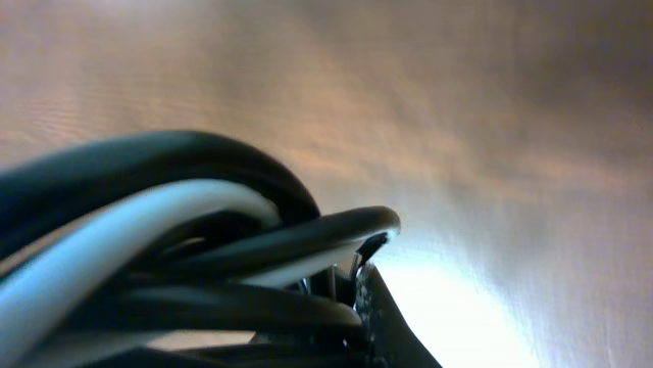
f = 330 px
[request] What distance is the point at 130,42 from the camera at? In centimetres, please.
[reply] Somewhere near 38.1 cm.
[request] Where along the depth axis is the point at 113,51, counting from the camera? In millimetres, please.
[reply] I'd say 399 mm.
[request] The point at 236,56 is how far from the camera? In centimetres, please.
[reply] Close to 29.6 cm.
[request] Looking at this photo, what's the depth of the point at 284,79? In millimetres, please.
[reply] Looks like 269 mm.
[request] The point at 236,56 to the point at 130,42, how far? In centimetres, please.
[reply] It's about 17.6 cm.
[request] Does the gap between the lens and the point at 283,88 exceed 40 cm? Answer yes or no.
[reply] No.
